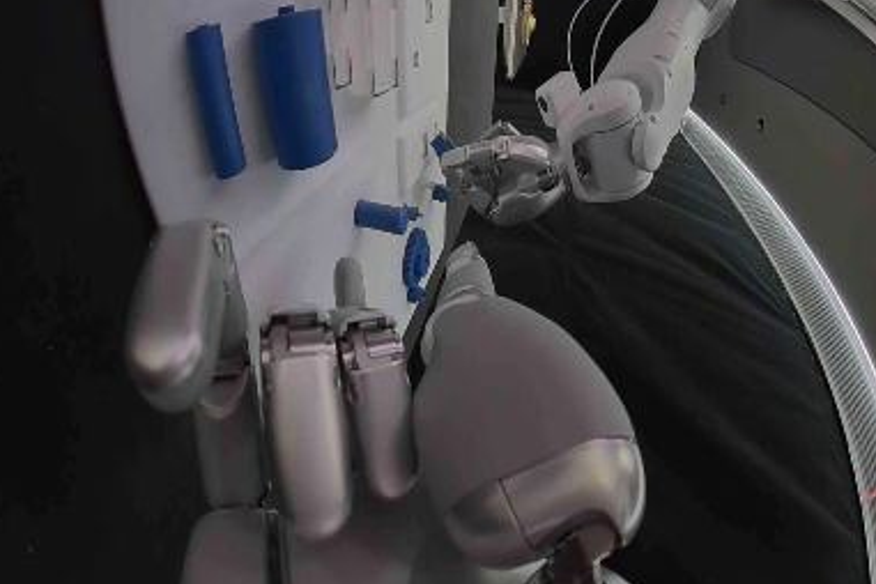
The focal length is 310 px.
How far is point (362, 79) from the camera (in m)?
0.181
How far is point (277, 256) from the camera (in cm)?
15.6
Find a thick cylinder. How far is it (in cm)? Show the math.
Position in the image: (293, 67)
Edges: (284, 7), (304, 169)
Span in pixels = √((304 − 284)² + (169 − 7)²) = 163 px
True span ≈ 6.0 cm
Depth = focal length × true span ÷ span in pixels = 310 × 6.0 ÷ 163 = 11.4 cm
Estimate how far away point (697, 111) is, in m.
2.123
